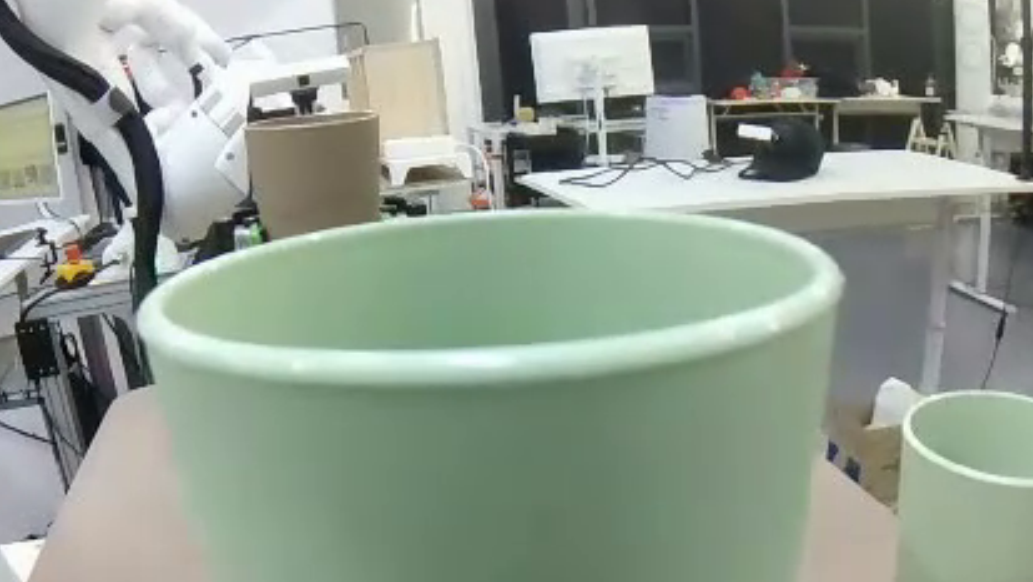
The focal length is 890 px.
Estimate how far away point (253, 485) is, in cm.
7.3
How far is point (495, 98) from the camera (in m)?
6.026
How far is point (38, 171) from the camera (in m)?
2.956
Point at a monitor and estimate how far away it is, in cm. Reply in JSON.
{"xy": [582, 61], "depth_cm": 534.8}
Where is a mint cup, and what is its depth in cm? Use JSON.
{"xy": [492, 453], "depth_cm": 6.4}
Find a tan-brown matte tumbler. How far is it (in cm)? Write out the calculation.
Location: (310, 161)
Endpoints: (250, 181), (376, 168)
Apparent size = √((376 − 250)² + (181 − 168)²) = 127 px
Physical size ≈ 8.1 cm
Distance = focal length × physical size ÷ apparent size = 890 × 8.1 ÷ 127 = 56.8 cm
